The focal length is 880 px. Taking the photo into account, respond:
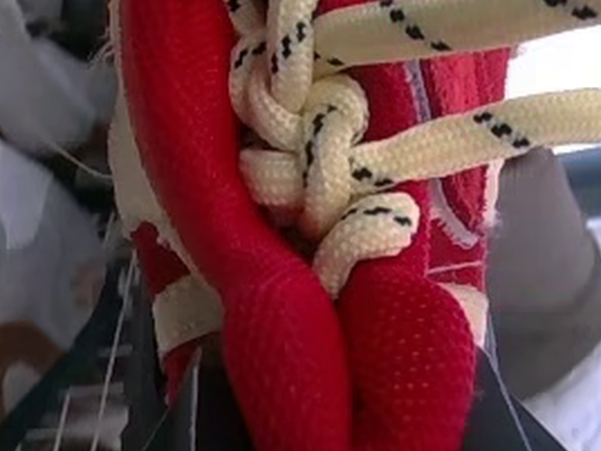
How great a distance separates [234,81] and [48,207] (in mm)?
166

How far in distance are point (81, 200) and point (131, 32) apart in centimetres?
17.8

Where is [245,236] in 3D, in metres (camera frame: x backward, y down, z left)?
(-0.073, 0.001, 0.005)

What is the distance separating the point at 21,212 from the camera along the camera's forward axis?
0.724 feet

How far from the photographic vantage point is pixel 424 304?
6.9 centimetres

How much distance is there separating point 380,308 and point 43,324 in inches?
6.83

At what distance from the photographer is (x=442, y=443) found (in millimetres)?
65

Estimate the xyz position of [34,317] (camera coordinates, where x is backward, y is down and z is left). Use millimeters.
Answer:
(-222, 24, 69)

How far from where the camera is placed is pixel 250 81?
0.08 metres

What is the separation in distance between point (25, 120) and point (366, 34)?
182mm

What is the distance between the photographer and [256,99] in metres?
0.08

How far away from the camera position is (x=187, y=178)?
0.07 meters

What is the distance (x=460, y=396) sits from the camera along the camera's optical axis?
2.64 inches

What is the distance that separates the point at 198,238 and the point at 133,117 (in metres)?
0.01

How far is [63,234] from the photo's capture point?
0.770 feet

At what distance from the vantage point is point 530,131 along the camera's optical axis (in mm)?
74

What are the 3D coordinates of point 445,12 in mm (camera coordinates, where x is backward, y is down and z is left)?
(-71, -16, -11)

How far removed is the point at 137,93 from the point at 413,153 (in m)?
0.02
